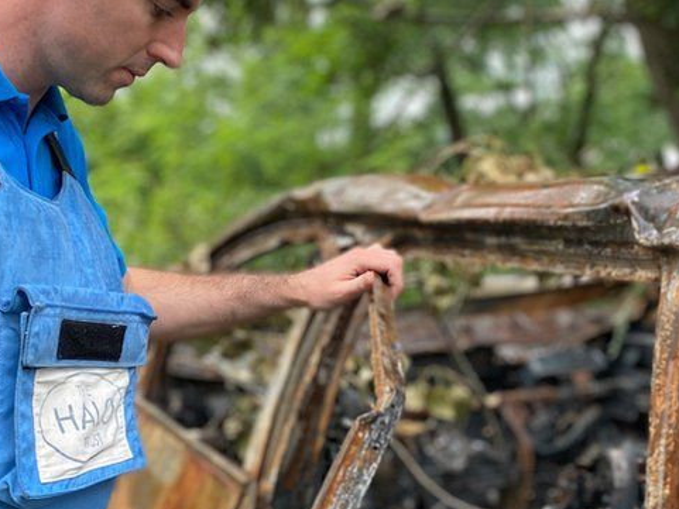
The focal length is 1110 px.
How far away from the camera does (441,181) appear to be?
2.56m

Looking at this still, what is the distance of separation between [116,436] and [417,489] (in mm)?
2753

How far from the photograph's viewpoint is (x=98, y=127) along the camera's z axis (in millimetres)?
12681

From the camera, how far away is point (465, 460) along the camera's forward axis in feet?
13.8

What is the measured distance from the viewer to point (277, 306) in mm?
2123

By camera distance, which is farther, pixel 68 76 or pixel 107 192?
pixel 107 192

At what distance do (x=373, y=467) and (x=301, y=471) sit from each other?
2.15ft

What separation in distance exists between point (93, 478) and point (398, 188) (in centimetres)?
117

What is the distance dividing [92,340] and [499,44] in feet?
25.9

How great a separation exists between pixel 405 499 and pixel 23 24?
296 cm

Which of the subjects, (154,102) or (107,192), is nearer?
(107,192)

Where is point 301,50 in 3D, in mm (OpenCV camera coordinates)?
(-318, -1737, 9575)

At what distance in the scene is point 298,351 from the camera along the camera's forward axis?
2.63 metres

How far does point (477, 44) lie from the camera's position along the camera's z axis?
8.87m

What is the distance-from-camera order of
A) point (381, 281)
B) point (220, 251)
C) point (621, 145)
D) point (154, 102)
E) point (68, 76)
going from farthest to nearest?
point (154, 102) → point (621, 145) → point (220, 251) → point (381, 281) → point (68, 76)

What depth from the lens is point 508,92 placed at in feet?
33.8

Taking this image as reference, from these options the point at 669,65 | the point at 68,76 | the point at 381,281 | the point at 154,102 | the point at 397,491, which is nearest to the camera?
the point at 68,76

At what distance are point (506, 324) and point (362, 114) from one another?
200 inches

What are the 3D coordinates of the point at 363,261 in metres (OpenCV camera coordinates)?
(0.04, 0.01, 2.05)

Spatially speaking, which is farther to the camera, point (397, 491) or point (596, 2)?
point (596, 2)

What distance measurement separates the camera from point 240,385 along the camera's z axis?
4325mm

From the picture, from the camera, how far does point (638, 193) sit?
172cm

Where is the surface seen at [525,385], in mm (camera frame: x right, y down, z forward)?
(787, 554, 4652)
